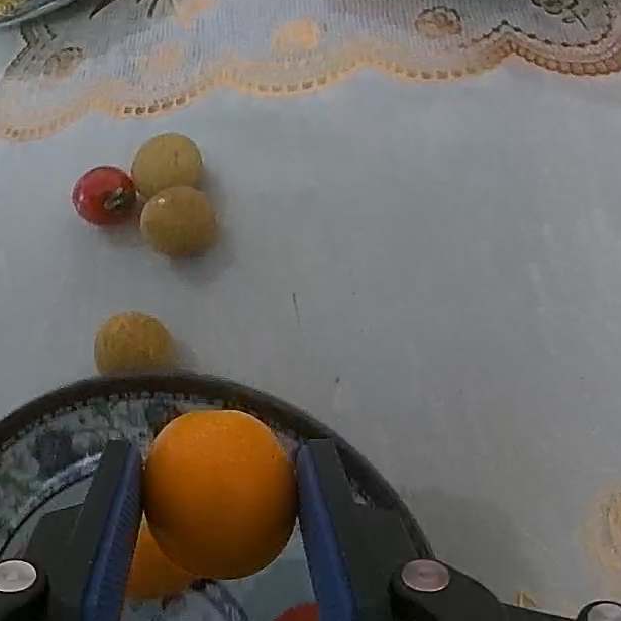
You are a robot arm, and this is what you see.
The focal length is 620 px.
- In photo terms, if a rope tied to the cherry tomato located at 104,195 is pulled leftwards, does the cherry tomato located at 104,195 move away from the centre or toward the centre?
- Away from the centre.
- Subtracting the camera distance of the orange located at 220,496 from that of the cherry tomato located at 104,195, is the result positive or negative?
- Positive.
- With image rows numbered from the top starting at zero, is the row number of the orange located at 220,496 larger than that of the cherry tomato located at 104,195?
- Yes.
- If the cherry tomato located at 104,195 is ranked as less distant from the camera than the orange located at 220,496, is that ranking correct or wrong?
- Wrong.
